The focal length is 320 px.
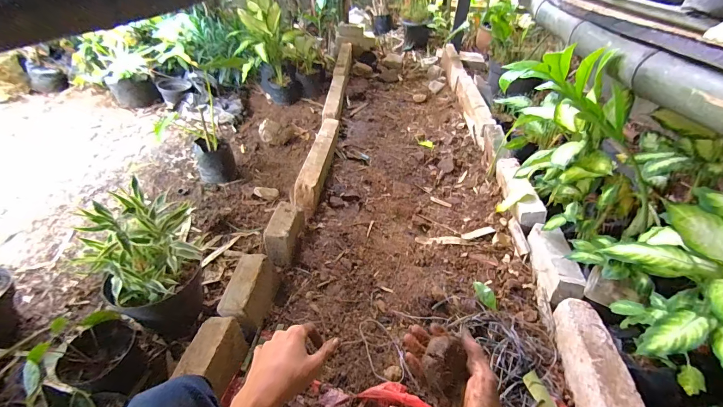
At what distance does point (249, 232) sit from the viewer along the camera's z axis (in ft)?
3.790

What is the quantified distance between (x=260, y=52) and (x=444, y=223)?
134.4cm

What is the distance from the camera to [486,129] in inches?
58.91

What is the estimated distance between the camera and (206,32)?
1.915m

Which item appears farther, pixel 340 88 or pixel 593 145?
pixel 340 88

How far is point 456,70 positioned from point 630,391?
185.2cm

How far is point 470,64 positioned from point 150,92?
2120 millimetres

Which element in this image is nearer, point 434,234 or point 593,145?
point 593,145

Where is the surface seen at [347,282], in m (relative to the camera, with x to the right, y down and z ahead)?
(-0.042, 0.245, 0.993)

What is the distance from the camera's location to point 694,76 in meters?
0.452

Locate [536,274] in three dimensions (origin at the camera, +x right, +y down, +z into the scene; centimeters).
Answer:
(51.7, 21.0, 94.9)

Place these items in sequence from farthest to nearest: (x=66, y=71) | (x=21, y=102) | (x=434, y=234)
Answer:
1. (x=66, y=71)
2. (x=21, y=102)
3. (x=434, y=234)

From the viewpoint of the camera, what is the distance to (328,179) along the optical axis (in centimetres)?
137.5

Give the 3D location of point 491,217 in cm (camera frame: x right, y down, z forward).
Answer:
(48.5, 5.1, 119.8)

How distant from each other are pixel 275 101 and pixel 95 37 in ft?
3.308

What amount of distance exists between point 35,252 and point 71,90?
1.384m

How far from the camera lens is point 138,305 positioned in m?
0.759

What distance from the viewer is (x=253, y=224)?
119.7 cm

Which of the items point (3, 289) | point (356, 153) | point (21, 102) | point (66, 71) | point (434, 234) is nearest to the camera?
point (3, 289)

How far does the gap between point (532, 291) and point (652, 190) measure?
1.457 feet

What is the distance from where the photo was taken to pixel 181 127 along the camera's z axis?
63.16 inches

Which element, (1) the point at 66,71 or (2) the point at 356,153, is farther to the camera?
(1) the point at 66,71

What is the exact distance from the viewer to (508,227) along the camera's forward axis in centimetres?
114.1
